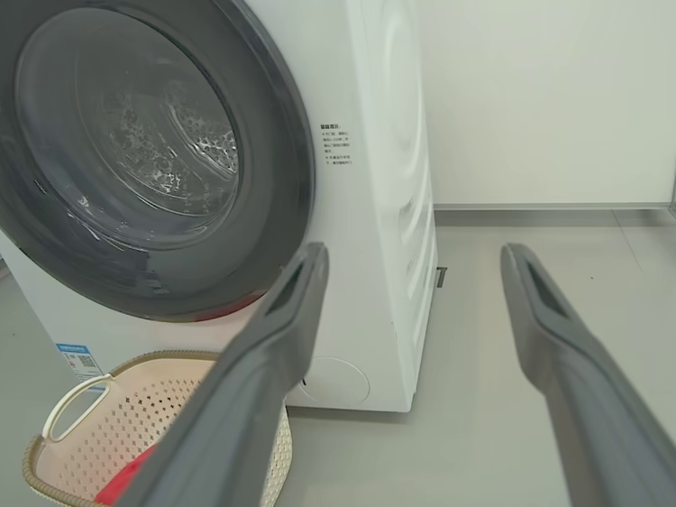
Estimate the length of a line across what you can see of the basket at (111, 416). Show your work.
Actual span ≈ 22.2 cm
Opposite edges: (52, 501), (158, 351)
Span in pixels = √((158 - 52)² + (501 - 351)²) = 184 px
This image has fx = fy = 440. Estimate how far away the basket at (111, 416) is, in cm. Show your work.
Distance from the camera = focal length · actual span / span in pixels = 440 · 22.2 / 184 = 53.1 cm
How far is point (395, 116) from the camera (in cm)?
58.2
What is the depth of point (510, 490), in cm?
56.4
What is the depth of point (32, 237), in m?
0.575
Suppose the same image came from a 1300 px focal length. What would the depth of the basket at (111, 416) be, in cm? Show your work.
Distance from the camera = focal length · actual span / span in pixels = 1300 · 22.2 / 184 = 156.8 cm
